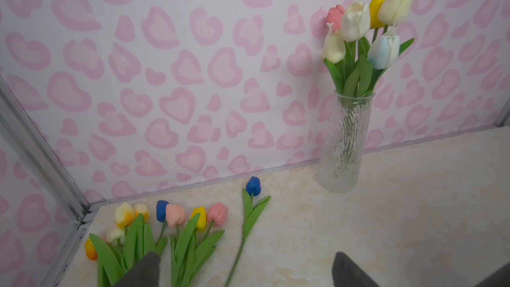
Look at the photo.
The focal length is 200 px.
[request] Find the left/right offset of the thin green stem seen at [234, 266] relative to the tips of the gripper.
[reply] 1.3 centimetres left.
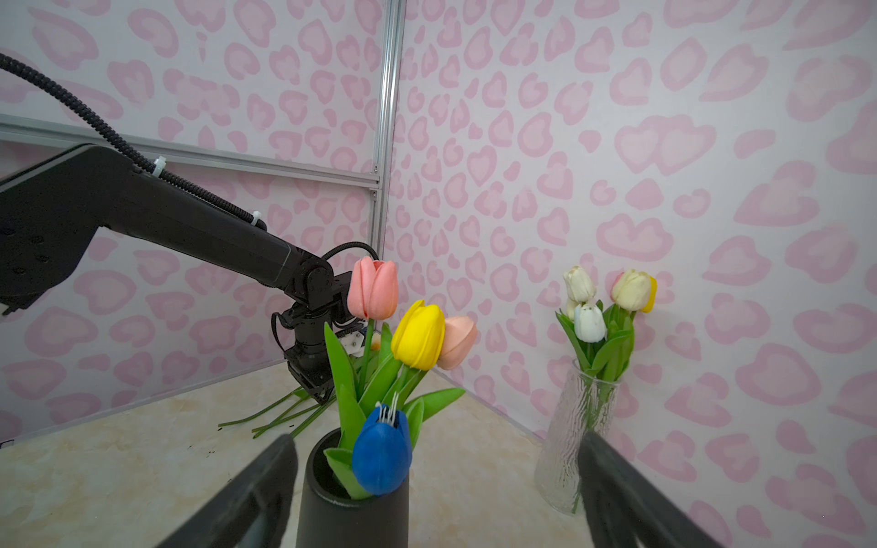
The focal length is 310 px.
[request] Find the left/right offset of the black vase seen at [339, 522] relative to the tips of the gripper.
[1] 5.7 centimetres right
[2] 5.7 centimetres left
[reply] 2
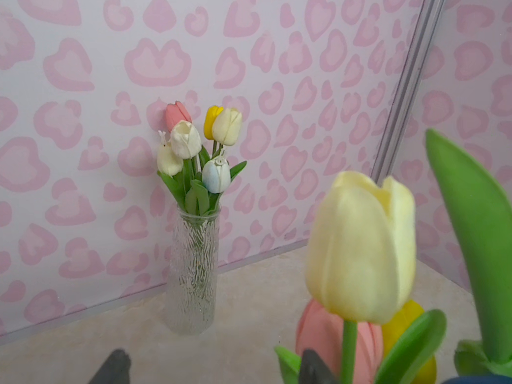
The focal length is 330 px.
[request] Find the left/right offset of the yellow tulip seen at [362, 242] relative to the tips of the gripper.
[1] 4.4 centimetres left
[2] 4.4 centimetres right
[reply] 2
